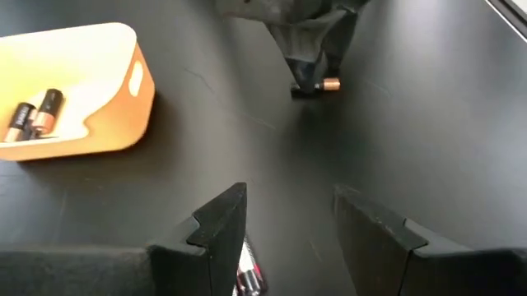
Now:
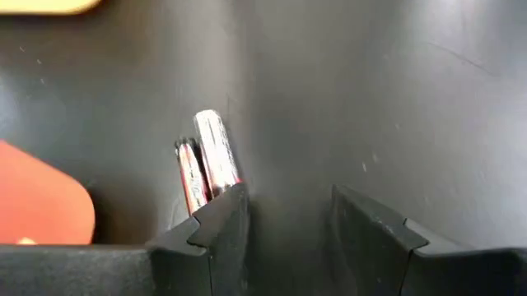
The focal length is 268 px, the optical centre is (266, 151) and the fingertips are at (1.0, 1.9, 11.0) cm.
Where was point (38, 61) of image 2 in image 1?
[99, 186]
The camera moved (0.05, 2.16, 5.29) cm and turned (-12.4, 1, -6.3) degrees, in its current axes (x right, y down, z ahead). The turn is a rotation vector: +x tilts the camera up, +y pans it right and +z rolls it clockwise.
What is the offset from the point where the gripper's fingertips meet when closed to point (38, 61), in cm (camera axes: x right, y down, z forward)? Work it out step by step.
Same point in image 1: (99, 186)
Lens distortion: small
Without the rotation = (99, 186) rotated by (12.4, -1, 6.3) degrees = (92, 109)
Parallax in x = 92 - 38 = 54 px
Pixels from centre = 92 - 266 = -174 px
Depth = (focal length * move right - pixels from centre * move ahead) / parallax = (268 * 0.05 - (-174) * 5.29) / 54 = (13.4 - (-920.46)) / 54 = 933.86 / 54 = 17.3 cm
Right of the camera: about -14.9 cm
Down from the camera: about -5.9 cm
Offset = (right, down, depth) - fingertips = (-14.9, -5.9, 17.3) - (1.0, 1.9, 11.0) = (-15.9, -7.8, 6.3) cm
Between the fingers? no
